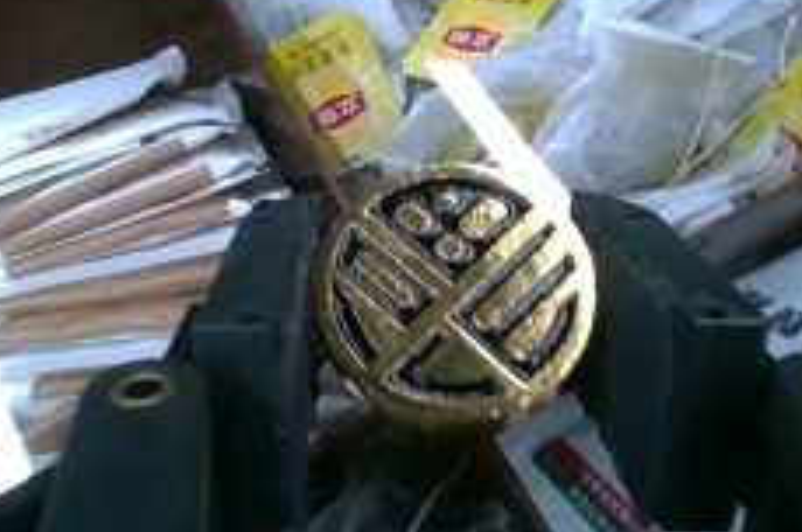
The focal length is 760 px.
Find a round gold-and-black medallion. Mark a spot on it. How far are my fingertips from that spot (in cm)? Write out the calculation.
Where the fingertips would meet: pixel (437, 243), depth ≈ 11.2 cm
Round gold-and-black medallion: pixel (457, 299), depth ≈ 8.6 cm
Forward = object depth - fingertip depth = 8.6 - 11.2 = -2.6 cm
Right of the fingertips ≈ 0.0 cm
Down from the fingertips ≈ 0.5 cm
Total distance = sqrt(forward^2 + right^2 + down^2) = sqrt((-2.6)^2 + 0.0^2 + 0.5^2) = 2.6 cm
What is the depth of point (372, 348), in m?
0.09
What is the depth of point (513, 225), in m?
0.09
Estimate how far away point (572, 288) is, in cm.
8.6
